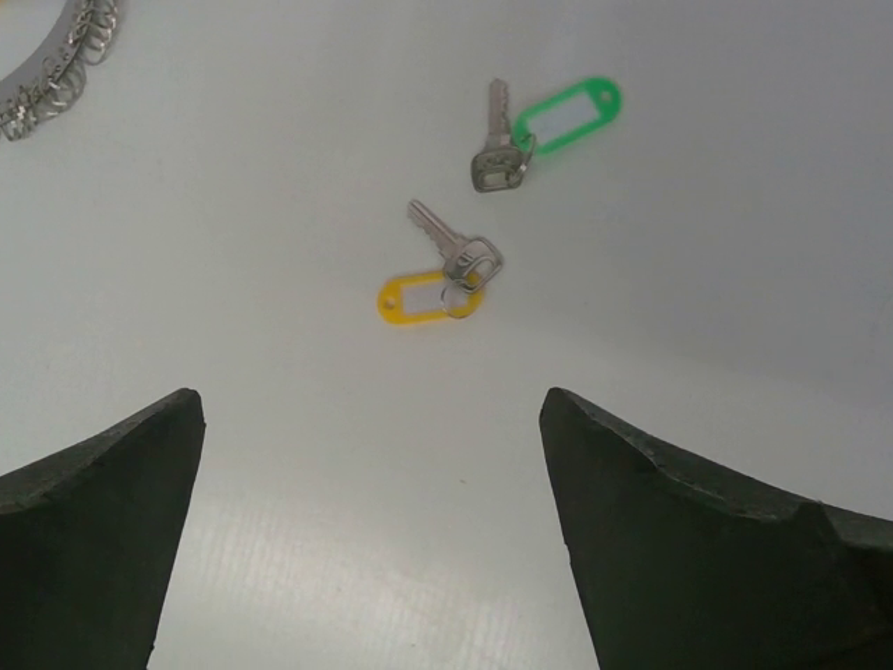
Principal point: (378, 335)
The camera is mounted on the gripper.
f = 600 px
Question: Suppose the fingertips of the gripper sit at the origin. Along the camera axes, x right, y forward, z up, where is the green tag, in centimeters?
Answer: [9.0, 11.3, 11.5]

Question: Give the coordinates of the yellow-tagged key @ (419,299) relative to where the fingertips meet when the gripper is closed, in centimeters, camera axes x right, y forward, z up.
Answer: [2.1, 12.7, 3.4]

